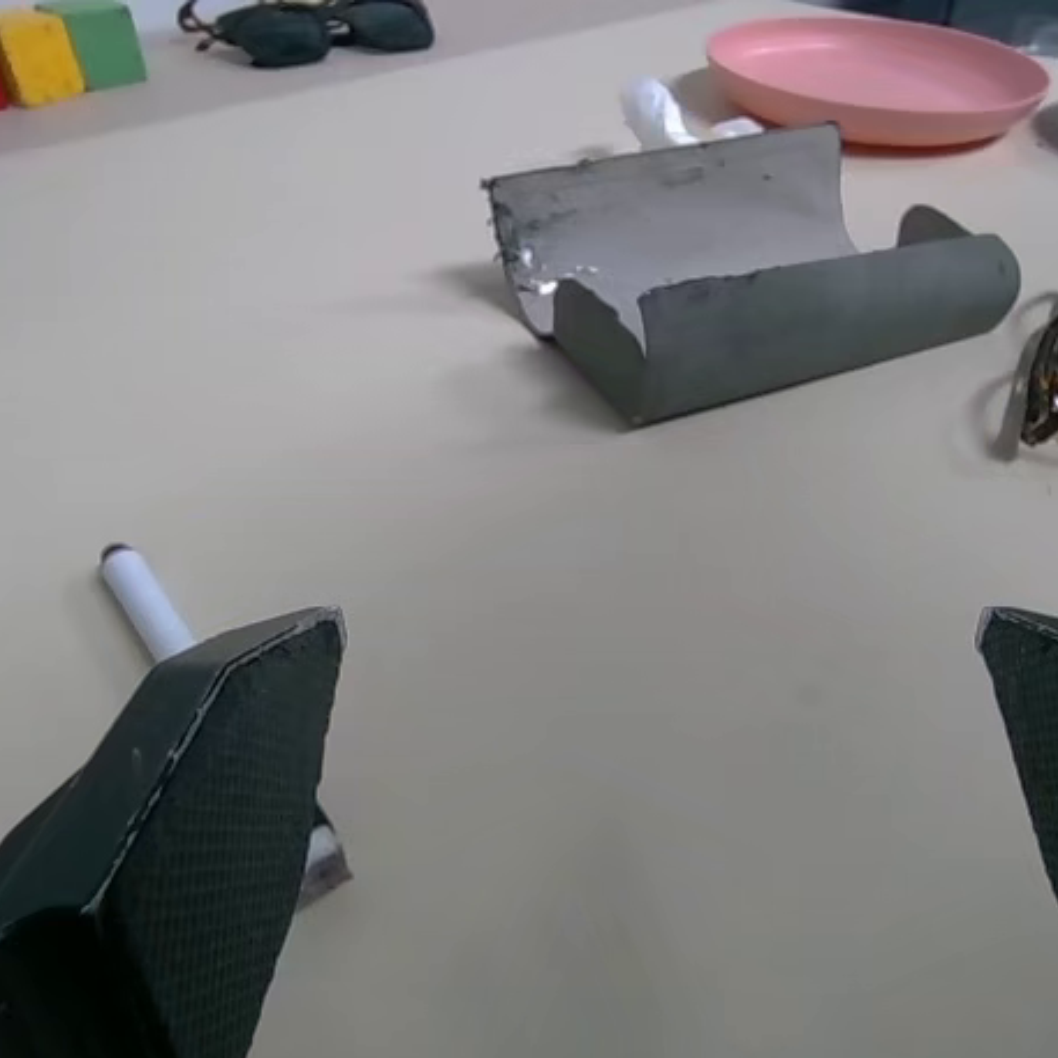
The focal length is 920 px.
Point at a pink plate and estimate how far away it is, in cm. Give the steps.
Position in the image: (985, 82)
Opposite edges: (714, 72), (1045, 91)
Size in the image = sqrt((1045 - 714)^2 + (91 - 72)^2) = 332 px
True size: about 18.5 cm
Depth = focal length * true size / size in the image = 920 * 18.5 / 332 = 51.3 cm
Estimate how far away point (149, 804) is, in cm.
6.1
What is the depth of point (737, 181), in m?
0.360
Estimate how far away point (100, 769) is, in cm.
6.5
